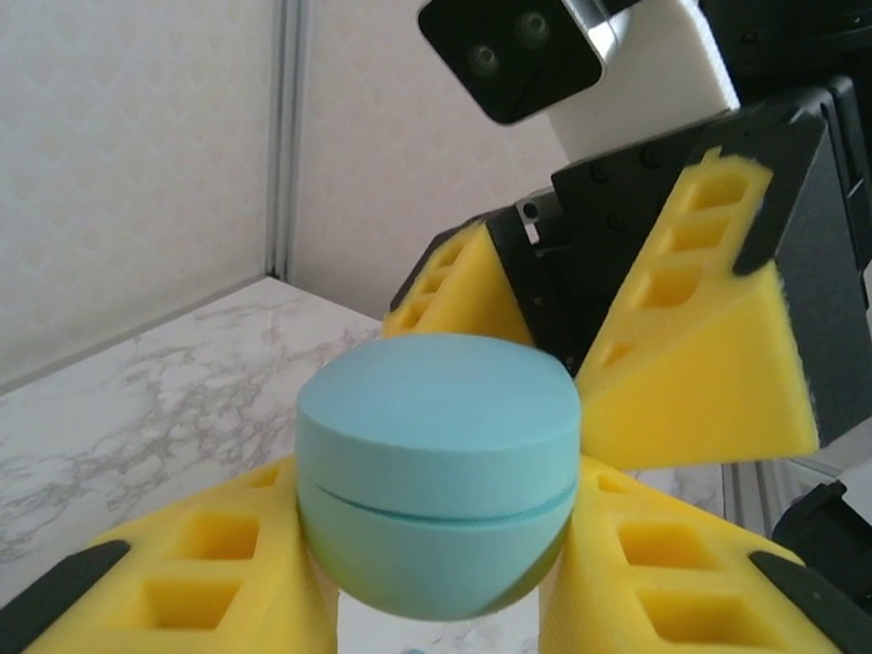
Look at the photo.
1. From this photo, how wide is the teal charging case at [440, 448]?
3.4 centimetres
